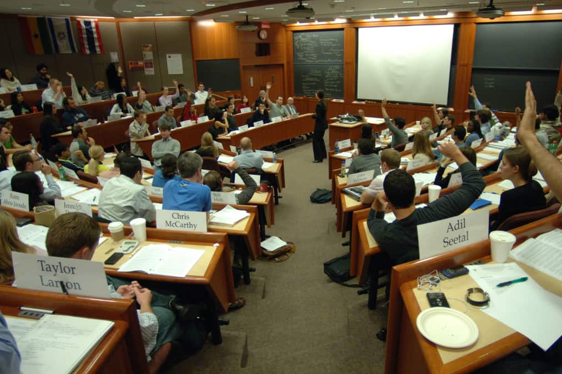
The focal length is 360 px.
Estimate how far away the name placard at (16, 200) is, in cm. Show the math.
Edge pixels: (0, 197), (29, 203)
Actual span across the line of sight ≈ 25.9 cm
Apparent span = √((29 - 0)² + (203 - 197)²) = 30 px
Distance = focal length × actual span / apparent span = 360 × 25.9 / 30 = 310.8 cm
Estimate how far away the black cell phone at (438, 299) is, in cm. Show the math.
Edge pixels: (426, 293), (449, 307)
Actual span across the line of sight ≈ 12.5 cm
Apparent span = √((449 - 426)² + (307 - 293)²) = 27 px
Distance = focal length × actual span / apparent span = 360 × 12.5 / 27 = 166.7 cm
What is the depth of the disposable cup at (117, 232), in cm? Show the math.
Edge pixels: (115, 221), (115, 241)
Actual span across the line of sight ≈ 14.4 cm
Apparent span = 241 - 221 = 20 px
Distance = focal length × actual span / apparent span = 360 × 14.4 / 20 = 259.2 cm
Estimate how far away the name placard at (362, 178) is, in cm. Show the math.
Edge pixels: (347, 180), (374, 174)
Actual span across the line of sight ≈ 31.6 cm
Apparent span = √((374 - 347)² + (180 - 174)²) = 28 px
Distance = focal length × actual span / apparent span = 360 × 31.6 / 28 = 406.3 cm
